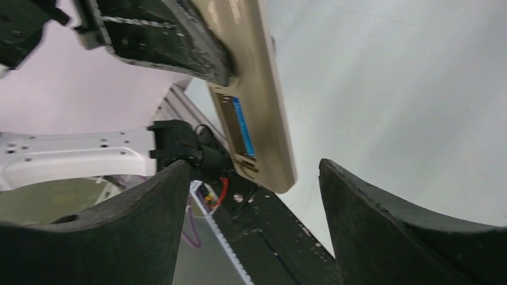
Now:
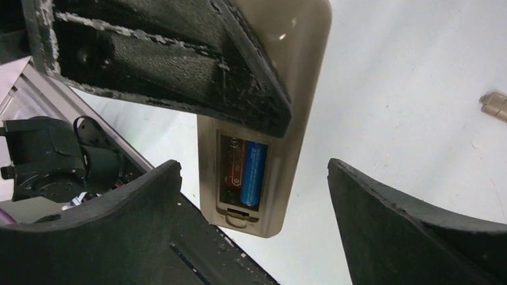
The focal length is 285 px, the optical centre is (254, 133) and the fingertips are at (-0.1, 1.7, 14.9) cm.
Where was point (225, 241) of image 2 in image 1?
[303, 230]
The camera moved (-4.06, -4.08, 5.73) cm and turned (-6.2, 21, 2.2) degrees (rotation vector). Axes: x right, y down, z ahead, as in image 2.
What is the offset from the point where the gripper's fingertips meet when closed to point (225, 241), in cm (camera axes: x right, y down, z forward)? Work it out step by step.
In image 1: (303, 230)
Lens distortion: small
Without the rotation = (303, 230) rotated by (6.2, -21, -2.2) degrees = (200, 197)
Shift in y = 197 - 241 = -44 px
Pixels from centre = 197 - 133 = 64 px
Depth = (focal length * move down - pixels from centre * move ahead) / shift = (285 * (-4.08) - 64 * 5.73) / (-44) = (-1162.8 - 366.72) / (-44) = -1529.52 / (-44) = 34.8 cm
Right of the camera = (x - centre x) * depth / focal length = (225 - 254) * 34.8 / 285 = -3.5 cm
Down from the camera = (y - centre y) * depth / focal length = (241 - 133) * 34.8 / 285 = 13.2 cm
From the fingertips = (right, down, depth) - fingertips = (-3.5, 13.2, 34.8) - (-0.1, 1.7, 14.9) = (-3.4, 11.5, 19.9) cm
Between the fingers? no
